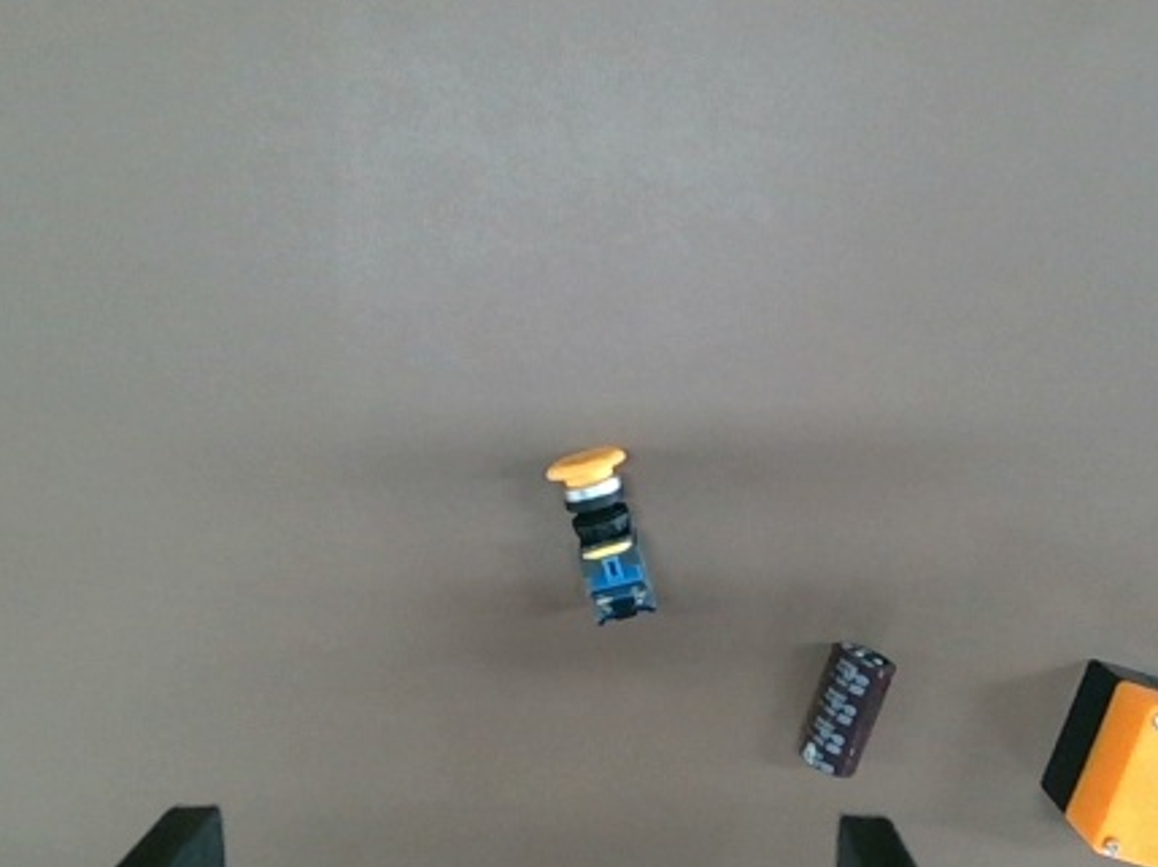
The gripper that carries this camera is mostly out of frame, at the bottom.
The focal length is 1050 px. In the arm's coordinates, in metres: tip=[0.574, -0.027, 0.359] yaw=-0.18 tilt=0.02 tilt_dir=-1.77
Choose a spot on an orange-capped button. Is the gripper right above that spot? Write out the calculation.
Orange-capped button: at (603, 530)
Spot straight below the gripper: (578, 489)
Error right in the picture ≈ 0.011 m
Error up in the picture ≈ -0.019 m
Picture right, in the arm's axes = (cos(yaw), sin(yaw)) = (cos(-0.18), sin(-0.18)) = (0.984, -0.179)
Picture up, in the arm's axes = (-sin(yaw), cos(yaw)) = (0.179, 0.984)
Move = error right × picture right + error up × picture up = 0.011 × (0.984, -0.179) + (-0.019) × (0.179, 0.984) = (0.007, -0.021) m
Goal = tip + move = (0.574, -0.027) + (0.007, -0.021) = (0.581, -0.048) m
Length of the move = √(0.007² + (-0.021)²) = 0.022 m
Lined up (within 0.02 m)? 0.022 ≥ 0.02, so no
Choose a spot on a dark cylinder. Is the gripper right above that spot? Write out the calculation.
Dark cylinder: at (851, 706)
Spot straight below the gripper: (578, 489)
Error right in the picture ≈ 0.131 m
Error up in the picture ≈ -0.110 m
Picture right, in the arm's axes = (cos(yaw), sin(yaw)) = (cos(-0.18), sin(-0.18)) = (0.984, -0.179)
Picture up, in the arm's axes = (-sin(yaw), cos(yaw)) = (0.179, 0.984)
Move = error right × picture right + error up × picture up = 0.131 × (0.984, -0.179) + (-0.110) × (0.179, 0.984) = (0.109, -0.132) m
Goal = tip + move = (0.574, -0.027) + (0.109, -0.132) = (0.683, -0.159) m
Length of the move = √(0.109² + (-0.132)²) = 0.171 m
Lined up (within 0.02 m)? 0.171 ≥ 0.02, so no
